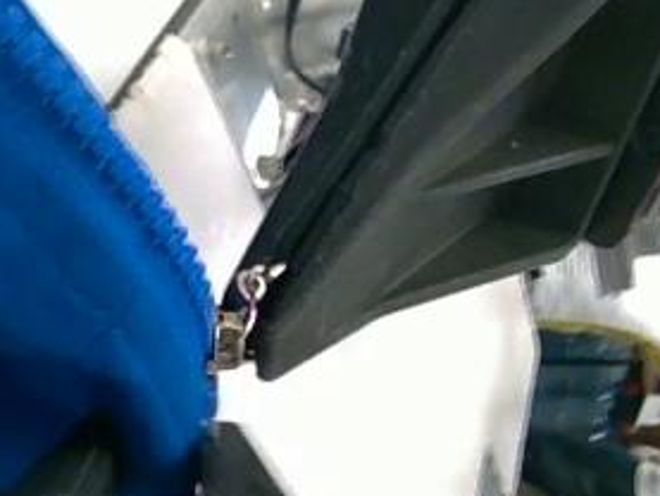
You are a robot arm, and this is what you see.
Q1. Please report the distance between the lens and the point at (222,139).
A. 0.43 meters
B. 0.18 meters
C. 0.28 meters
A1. A. 0.43 meters

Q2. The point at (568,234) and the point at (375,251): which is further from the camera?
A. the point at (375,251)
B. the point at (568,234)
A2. B. the point at (568,234)

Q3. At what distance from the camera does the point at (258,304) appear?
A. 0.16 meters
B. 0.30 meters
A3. A. 0.16 meters

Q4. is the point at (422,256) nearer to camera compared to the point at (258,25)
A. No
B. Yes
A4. B. Yes

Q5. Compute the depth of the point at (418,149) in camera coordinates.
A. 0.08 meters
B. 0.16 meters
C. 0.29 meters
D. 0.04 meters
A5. B. 0.16 meters

